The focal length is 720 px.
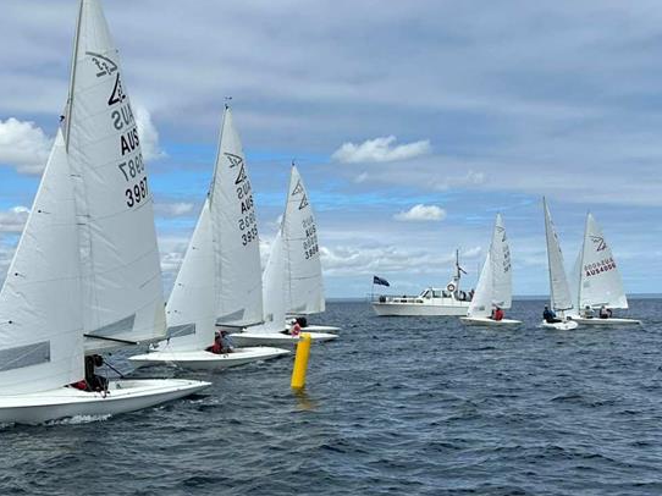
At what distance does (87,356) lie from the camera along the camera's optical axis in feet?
73.9

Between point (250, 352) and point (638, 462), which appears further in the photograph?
point (250, 352)

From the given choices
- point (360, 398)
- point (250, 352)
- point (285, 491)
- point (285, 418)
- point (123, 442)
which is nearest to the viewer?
point (285, 491)

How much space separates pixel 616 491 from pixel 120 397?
44.1ft

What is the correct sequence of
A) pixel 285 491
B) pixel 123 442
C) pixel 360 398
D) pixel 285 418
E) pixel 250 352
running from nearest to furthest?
pixel 285 491, pixel 123 442, pixel 285 418, pixel 360 398, pixel 250 352

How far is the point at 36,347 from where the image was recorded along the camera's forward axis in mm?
19193

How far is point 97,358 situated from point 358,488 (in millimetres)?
11819

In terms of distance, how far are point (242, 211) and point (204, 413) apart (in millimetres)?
15726

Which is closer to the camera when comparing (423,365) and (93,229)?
(93,229)

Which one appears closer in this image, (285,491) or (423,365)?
(285,491)

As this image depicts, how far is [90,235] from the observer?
72.5 feet

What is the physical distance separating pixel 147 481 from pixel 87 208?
9885mm

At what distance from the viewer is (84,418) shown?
2055cm

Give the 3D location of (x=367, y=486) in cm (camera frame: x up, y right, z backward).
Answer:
(-485, 72, -1473)

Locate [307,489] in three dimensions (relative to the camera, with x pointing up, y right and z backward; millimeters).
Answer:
(-4859, -489, -14550)

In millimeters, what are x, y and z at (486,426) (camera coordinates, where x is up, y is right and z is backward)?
(-5161, 4469, -21122)

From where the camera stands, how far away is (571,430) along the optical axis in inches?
806

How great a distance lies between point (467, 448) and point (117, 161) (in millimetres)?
13498

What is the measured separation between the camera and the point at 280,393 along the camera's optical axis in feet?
87.6

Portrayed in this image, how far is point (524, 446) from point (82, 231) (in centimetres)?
1408

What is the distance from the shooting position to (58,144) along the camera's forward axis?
65.1ft

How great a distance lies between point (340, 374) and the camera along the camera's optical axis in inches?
1300

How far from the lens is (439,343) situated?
171ft
